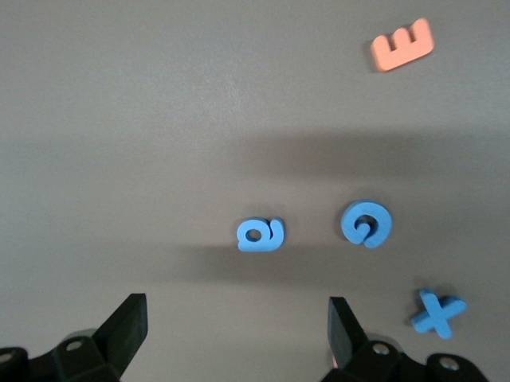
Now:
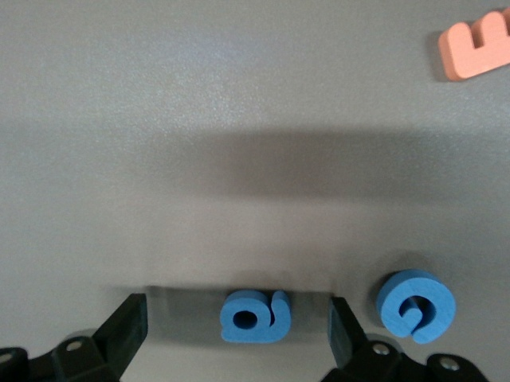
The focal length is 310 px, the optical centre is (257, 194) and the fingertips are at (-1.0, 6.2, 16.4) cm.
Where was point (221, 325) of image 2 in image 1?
[238, 239]
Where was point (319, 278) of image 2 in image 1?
[301, 207]
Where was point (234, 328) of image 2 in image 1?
[246, 241]
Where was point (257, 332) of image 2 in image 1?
[262, 243]
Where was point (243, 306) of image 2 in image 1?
[252, 226]
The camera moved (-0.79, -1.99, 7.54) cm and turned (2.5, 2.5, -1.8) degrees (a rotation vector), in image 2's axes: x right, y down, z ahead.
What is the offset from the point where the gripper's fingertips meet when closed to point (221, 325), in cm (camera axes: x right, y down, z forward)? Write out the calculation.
Match in image 1: (238, 239)
Lens distortion: small
Without the rotation = (238, 239) rotated by (-2.5, -2.5, 1.8) degrees = (223, 252)
Parallax in y = 252 - 325 = -73 px
Pixels from centre = 252 - 194 = 58 px
Depth = (focal length * move down - pixels from centre * move ahead) / parallax = (310 * (-1.99) - 58 * 7.54) / (-73) = (-616.9 - 437.32) / (-73) = -1054.22 / (-73) = 14.4 cm
Right of the camera = (x - centre x) * depth / focal length = (221 - 257) * 14.4 / 310 = -1.7 cm
Down from the camera = (y - centre y) * depth / focal length = (325 - 194) * 14.4 / 310 = 6.1 cm
From the fingertips = (right, down, depth) - fingertips = (-1.7, 6.1, 14.4) - (-1.0, 6.2, 16.4) = (-0.7, -0.1, -2.0) cm
Would the fingertips close on that exact spot? yes
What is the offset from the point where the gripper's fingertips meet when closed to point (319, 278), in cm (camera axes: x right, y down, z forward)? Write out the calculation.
Match in image 1: (301, 207)
Lens distortion: small
Without the rotation = (301, 207) rotated by (-2.5, -2.5, 1.8) degrees = (287, 222)
Parallax in y = 222 - 278 = -56 px
Pixels from centre = 222 - 194 = 28 px
Depth = (focal length * move down - pixels from centre * move ahead) / parallax = (310 * (-1.99) - 28 * 7.54) / (-56) = (-616.9 - 211.12) / (-56) = -828.02 / (-56) = 14.8 cm
Right of the camera = (x - centre x) * depth / focal length = (319 - 257) * 14.8 / 310 = 3.0 cm
Down from the camera = (y - centre y) * depth / focal length = (278 - 194) * 14.8 / 310 = 4.0 cm
From the fingertips = (right, down, depth) - fingertips = (3.0, 4.0, 14.8) - (-1.0, 6.2, 16.4) = (4.0, -2.2, -1.6) cm
Would the fingertips close on that exact spot? no
